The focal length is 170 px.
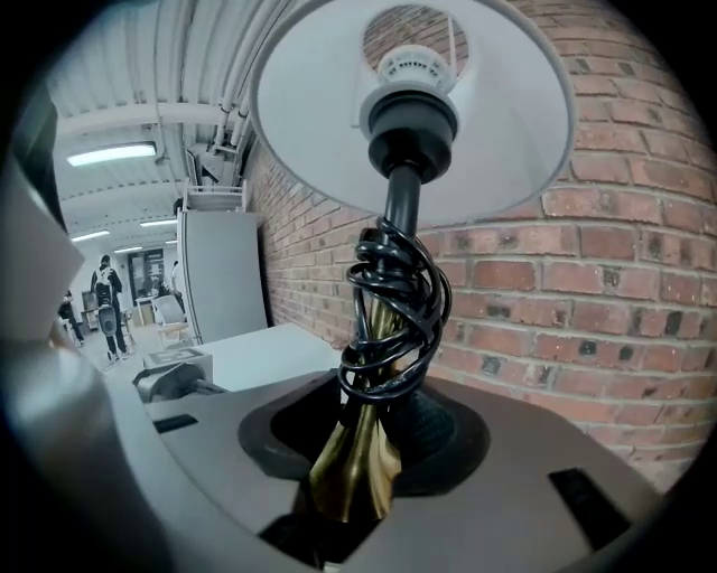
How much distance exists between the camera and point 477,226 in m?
0.257

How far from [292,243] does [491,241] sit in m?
0.808

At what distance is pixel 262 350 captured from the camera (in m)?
0.632

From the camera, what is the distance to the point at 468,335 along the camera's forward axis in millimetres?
293

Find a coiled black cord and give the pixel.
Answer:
[394,315]

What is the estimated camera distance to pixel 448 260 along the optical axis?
1.005 feet

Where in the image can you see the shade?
(504,123)

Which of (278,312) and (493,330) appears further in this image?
(278,312)

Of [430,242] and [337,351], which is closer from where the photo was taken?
[430,242]

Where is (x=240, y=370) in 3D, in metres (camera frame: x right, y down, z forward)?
(-0.423, 0.300, 0.488)

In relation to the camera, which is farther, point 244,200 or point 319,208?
point 244,200

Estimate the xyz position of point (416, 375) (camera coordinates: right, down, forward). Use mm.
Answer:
(27, 42, 73)

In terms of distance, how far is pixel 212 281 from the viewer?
95.3 cm

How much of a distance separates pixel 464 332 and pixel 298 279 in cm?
73.6

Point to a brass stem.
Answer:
(365, 470)

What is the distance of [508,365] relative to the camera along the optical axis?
23.7cm

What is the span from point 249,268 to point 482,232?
1339 mm

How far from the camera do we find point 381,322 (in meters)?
0.082

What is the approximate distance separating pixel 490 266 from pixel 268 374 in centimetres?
65.9

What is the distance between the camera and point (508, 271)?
0.231 m
